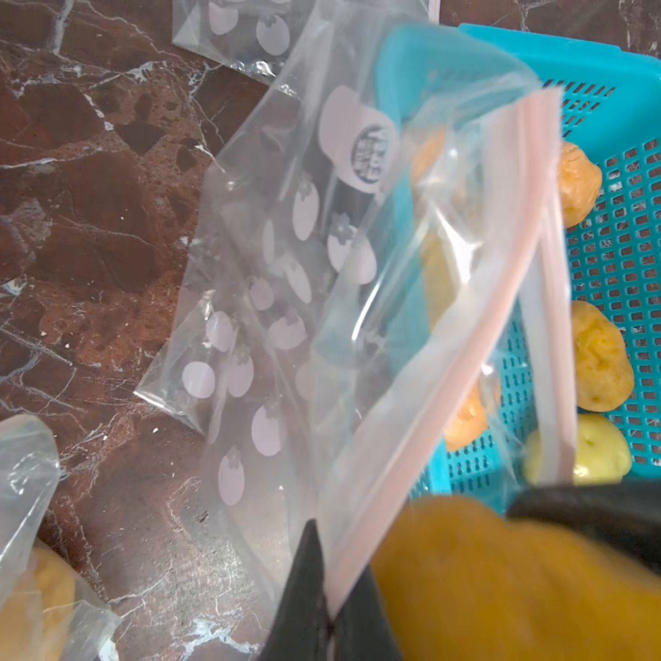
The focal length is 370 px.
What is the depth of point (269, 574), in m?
0.268
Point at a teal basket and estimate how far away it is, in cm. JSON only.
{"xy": [640, 253], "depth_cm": 31.0}
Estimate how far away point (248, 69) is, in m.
0.280
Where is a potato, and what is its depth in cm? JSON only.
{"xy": [604, 373], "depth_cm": 29.7}
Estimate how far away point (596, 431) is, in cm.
30.6
